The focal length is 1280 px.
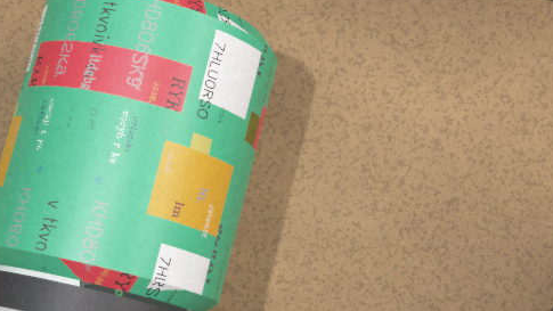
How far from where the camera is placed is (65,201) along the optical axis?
0.399 meters

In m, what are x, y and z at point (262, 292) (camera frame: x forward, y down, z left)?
(0.473, 0.051, 0.005)

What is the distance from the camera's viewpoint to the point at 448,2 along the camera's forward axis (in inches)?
19.43

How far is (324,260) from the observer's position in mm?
475

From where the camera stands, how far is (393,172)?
1.577ft

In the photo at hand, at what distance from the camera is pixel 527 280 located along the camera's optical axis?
18.54 inches

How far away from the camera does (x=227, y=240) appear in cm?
42.6

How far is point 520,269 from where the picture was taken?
1.548 feet

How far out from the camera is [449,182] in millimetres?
479

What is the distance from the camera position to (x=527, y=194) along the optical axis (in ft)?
1.567
